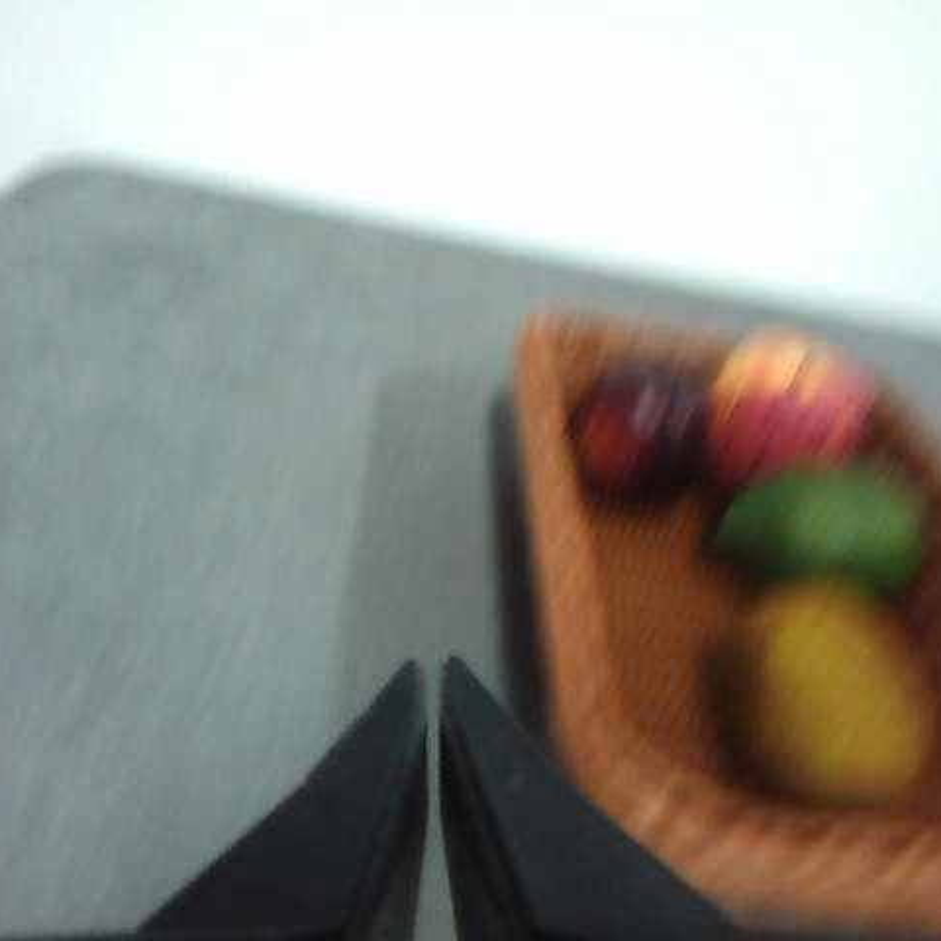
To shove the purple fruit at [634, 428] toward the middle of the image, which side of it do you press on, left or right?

right

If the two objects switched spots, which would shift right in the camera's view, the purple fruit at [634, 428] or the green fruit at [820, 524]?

the purple fruit

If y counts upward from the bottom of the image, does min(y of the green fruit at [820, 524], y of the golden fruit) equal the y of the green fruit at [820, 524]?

no

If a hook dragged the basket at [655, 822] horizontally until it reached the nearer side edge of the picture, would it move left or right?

right

